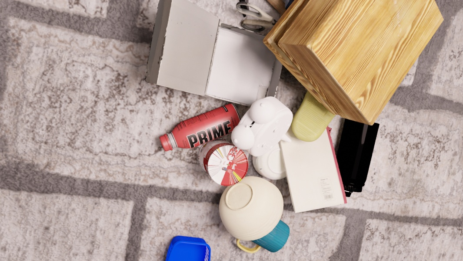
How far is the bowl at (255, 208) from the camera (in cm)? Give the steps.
Edge pixels: (218, 207), (283, 207)
True size ≈ 14.4 cm
Size in the image = 283 − 218 = 65 px
Focal length ≈ 400 px
Depth = focal length × true size / size in the image = 400 × 14.4 / 65 = 88.6 cm
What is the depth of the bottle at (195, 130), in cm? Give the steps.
Edge pixels: (161, 143), (238, 114)
True size ≈ 18.2 cm
Size in the image = √((238 − 161)² + (143 − 114)²) = 82 px
Depth = focal length × true size / size in the image = 400 × 18.2 / 82 = 88.8 cm
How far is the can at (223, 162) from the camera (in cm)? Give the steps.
Edge pixels: (206, 142), (237, 182)
True size ≈ 11.0 cm
Size in the image = √((237 − 206)² + (182 − 142)²) = 51 px
Depth = focal length × true size / size in the image = 400 × 11.0 / 51 = 86.3 cm
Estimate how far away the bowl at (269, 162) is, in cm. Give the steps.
Edge pixels: (272, 147), (281, 178)
True size ≈ 7.9 cm
Size in the image = √((281 − 272)² + (178 − 147)²) = 32 px
Depth = focal length × true size / size in the image = 400 × 7.9 / 32 = 98.8 cm
